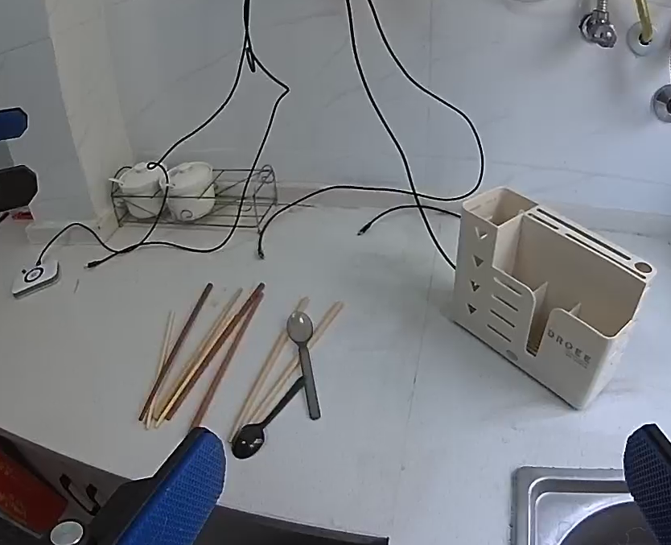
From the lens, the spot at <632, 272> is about 41 centimetres away.
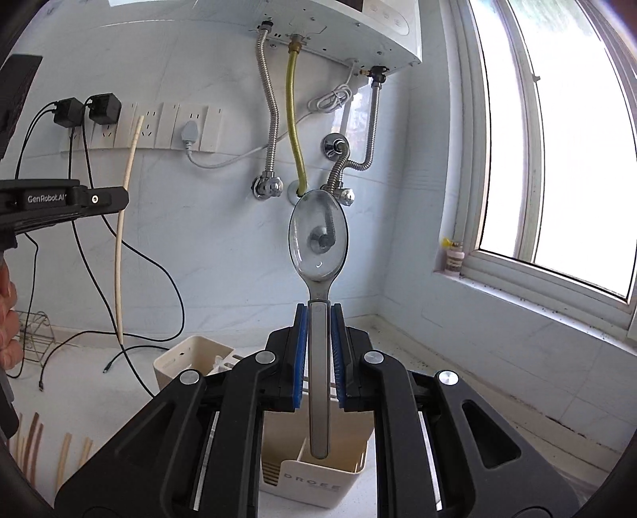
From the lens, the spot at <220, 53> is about 33 centimetres away.
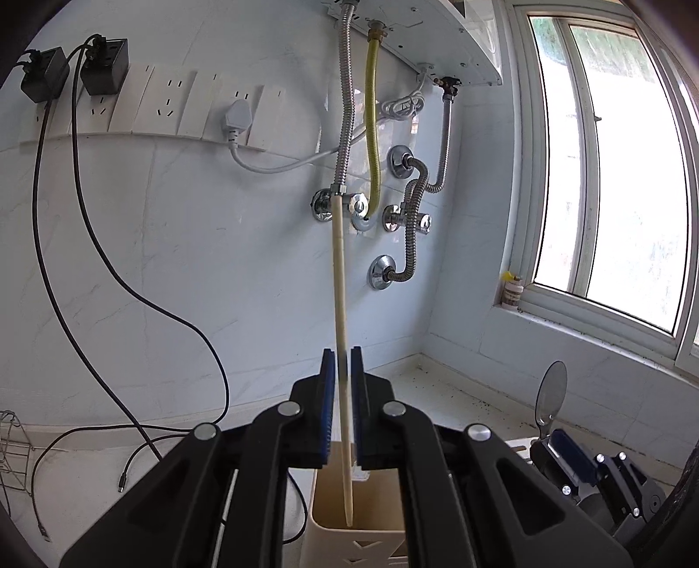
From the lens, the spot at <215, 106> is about 22 centimetres away.
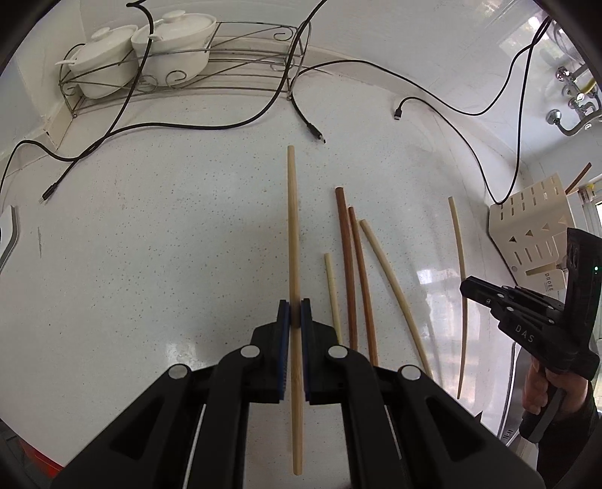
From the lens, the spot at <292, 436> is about 15 centimetres away.
